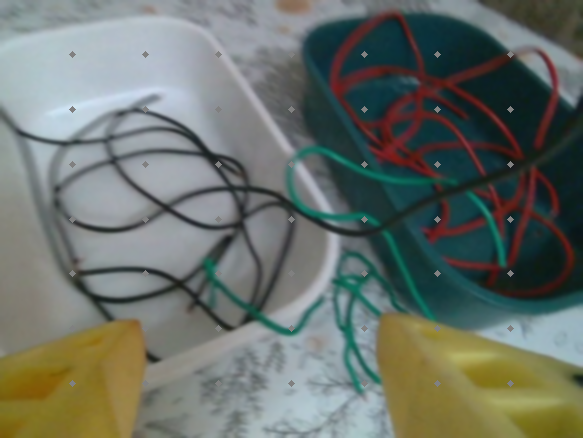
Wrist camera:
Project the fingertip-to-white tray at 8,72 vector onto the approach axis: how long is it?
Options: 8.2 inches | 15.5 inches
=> 8.2 inches
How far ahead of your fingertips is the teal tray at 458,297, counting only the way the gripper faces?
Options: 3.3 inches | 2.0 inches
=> 3.3 inches
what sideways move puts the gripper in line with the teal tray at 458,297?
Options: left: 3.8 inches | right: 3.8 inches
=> right: 3.8 inches
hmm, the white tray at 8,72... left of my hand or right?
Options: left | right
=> left
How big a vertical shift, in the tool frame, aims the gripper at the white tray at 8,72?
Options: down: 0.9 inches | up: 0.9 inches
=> up: 0.9 inches
